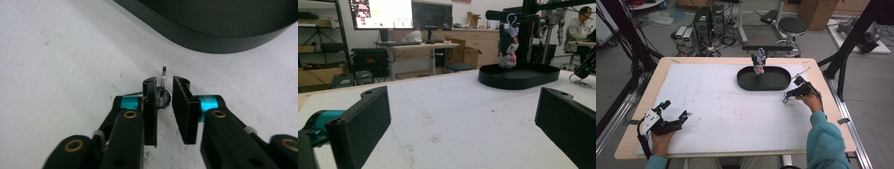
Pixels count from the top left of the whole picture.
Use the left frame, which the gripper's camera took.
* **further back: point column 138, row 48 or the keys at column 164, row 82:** point column 138, row 48
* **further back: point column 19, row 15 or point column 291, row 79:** point column 19, row 15
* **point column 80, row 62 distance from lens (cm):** 14
